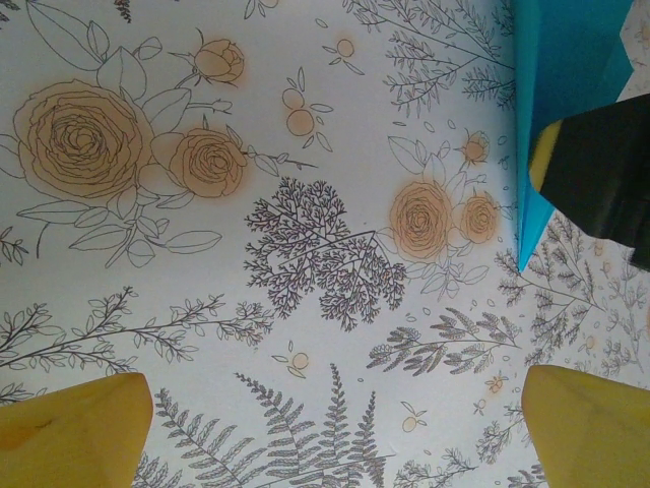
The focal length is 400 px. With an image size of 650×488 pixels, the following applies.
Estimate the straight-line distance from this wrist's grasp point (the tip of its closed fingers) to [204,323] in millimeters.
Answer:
77

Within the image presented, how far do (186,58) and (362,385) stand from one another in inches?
6.22

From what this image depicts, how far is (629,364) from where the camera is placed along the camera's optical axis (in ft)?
0.980

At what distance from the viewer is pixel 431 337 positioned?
0.206 meters

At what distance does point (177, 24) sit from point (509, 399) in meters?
0.256

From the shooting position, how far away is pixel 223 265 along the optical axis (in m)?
0.155

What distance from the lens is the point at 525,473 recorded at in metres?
0.245

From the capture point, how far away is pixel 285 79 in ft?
0.541

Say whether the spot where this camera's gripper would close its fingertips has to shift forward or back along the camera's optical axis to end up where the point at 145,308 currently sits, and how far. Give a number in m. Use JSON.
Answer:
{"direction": "forward", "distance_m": 0.049}

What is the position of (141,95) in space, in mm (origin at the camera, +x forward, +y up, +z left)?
(140, 53, 67)

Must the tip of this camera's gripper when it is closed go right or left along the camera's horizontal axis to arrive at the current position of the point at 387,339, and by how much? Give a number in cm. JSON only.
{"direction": "right", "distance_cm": 2.7}

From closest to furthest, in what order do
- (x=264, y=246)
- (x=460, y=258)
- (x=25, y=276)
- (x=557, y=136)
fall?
(x=25, y=276) → (x=264, y=246) → (x=557, y=136) → (x=460, y=258)

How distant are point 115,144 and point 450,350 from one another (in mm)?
184

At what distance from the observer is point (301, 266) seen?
17.1 cm

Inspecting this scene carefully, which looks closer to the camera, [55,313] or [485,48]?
[55,313]

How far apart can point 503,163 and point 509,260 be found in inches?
2.24

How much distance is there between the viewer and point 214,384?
15.5 centimetres

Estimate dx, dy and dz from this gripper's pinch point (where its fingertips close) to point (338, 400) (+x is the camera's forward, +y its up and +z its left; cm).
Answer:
(8.7, -3.7, -0.3)

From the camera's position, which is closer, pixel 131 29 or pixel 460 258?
pixel 131 29

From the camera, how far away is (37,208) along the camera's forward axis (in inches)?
5.00

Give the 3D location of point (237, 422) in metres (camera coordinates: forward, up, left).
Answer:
(0.159, -0.072, 0.037)

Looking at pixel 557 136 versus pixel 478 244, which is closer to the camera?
pixel 557 136

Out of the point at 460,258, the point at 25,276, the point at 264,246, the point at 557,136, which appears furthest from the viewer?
the point at 460,258

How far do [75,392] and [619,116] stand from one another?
205 mm

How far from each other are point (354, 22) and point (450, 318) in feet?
0.506

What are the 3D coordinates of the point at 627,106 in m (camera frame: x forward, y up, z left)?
(0.156, 0.055, -0.119)

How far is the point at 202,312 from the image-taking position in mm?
152
